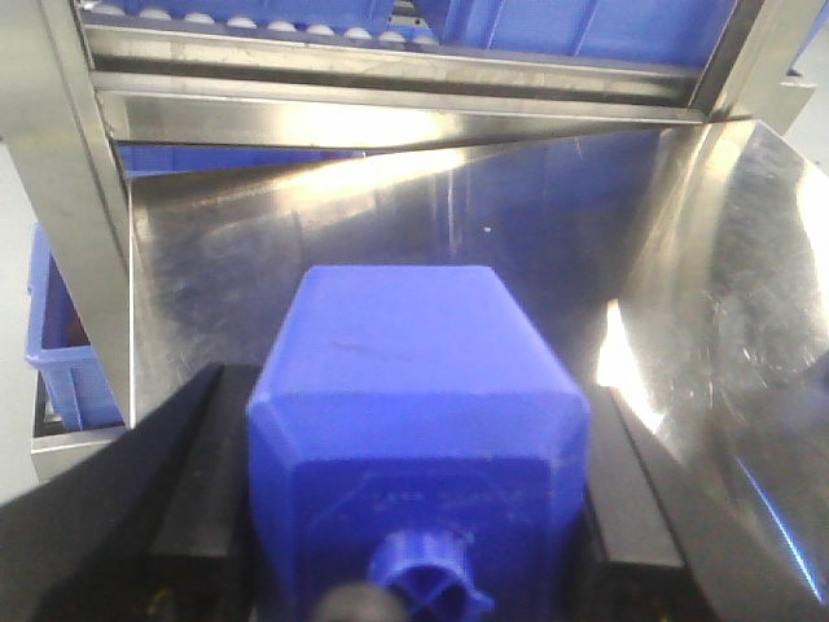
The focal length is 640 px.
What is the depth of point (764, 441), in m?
0.383
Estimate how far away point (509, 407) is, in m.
0.077
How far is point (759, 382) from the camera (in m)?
0.414
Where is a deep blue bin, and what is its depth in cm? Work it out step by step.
Position in the image: (419, 421)
Endpoints: (250, 443), (586, 443)
Size in pixels = 586 - 250 = 336 px
Actual size: about 4.0 cm
Depth = focal length * actual size / size in pixels = 640 * 4.0 / 336 = 7.6 cm
